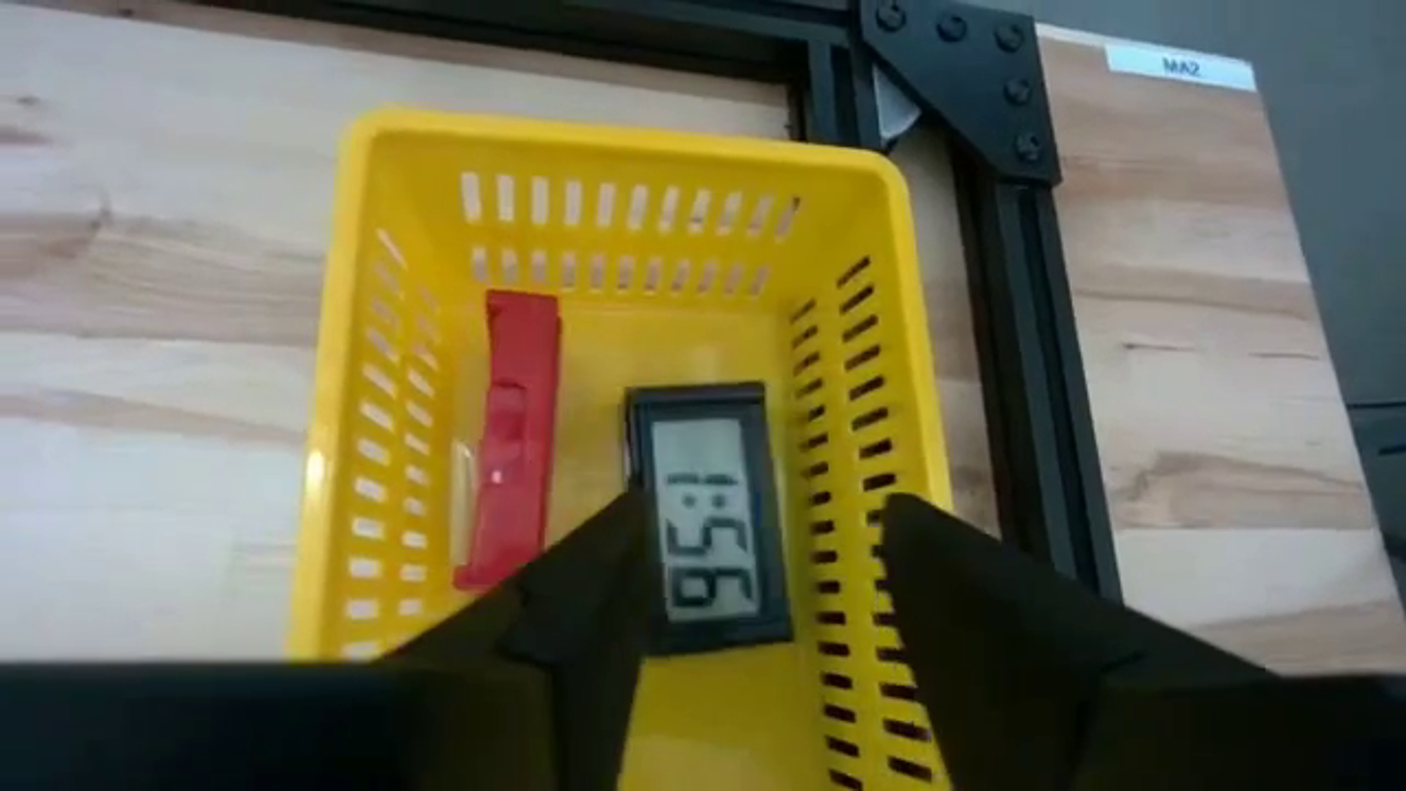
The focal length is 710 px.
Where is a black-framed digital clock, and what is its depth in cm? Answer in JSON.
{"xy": [708, 521], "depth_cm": 15.6}
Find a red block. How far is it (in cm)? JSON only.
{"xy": [510, 440], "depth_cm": 14.0}
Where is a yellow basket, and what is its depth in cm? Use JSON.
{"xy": [396, 330], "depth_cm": 14.5}
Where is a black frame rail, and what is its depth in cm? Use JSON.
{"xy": [1033, 350], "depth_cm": 19.8}
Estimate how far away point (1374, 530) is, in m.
0.235
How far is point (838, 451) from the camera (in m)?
0.171
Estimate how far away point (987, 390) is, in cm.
21.0
